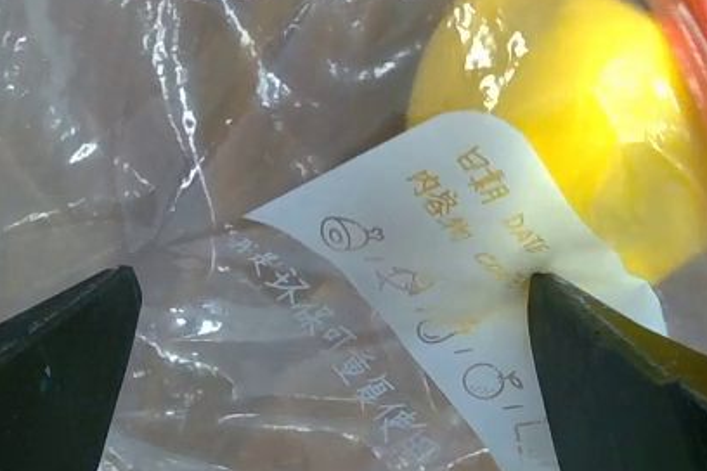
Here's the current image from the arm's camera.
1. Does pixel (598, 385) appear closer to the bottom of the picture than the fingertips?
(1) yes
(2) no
1
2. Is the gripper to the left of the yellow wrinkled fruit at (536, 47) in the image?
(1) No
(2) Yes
2
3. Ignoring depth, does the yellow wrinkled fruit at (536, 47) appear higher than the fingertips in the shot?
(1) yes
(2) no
1
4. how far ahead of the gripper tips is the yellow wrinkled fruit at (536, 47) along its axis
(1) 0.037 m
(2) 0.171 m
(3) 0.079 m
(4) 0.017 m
1
